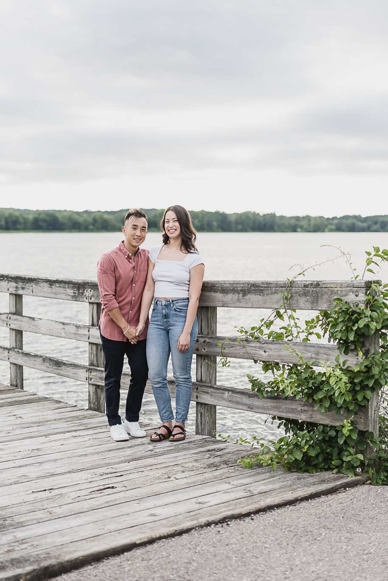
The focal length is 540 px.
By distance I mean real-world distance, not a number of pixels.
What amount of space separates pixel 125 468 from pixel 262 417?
20.5ft

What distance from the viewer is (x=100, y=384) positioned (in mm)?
5324

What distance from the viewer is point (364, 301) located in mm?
3480

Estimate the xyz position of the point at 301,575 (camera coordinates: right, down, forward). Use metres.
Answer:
(0.46, 1.23, 2.34)

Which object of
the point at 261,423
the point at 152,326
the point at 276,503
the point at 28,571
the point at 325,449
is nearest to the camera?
the point at 28,571

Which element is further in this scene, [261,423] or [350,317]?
[261,423]

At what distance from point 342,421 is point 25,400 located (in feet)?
11.9

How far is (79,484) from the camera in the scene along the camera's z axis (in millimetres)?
3451

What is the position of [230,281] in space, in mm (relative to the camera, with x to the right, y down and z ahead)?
(290, -69, 4277)

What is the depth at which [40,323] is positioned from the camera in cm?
595

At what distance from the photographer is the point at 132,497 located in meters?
3.23

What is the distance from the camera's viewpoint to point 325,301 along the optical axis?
12.0 ft

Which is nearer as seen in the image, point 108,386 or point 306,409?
point 306,409

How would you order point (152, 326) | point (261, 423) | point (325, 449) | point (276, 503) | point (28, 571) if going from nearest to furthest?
point (28, 571) < point (276, 503) < point (325, 449) < point (152, 326) < point (261, 423)

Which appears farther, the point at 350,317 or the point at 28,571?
the point at 350,317

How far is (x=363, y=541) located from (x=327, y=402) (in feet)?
3.32

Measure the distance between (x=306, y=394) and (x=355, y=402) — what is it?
345mm

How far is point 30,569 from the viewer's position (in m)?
2.35

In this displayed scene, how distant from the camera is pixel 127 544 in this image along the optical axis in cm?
260

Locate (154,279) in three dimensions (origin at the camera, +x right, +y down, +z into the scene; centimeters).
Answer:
(-31, -9, 431)

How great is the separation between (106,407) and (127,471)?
882 mm

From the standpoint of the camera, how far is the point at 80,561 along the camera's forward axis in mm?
2457

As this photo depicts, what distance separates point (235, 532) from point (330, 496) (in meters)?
0.76
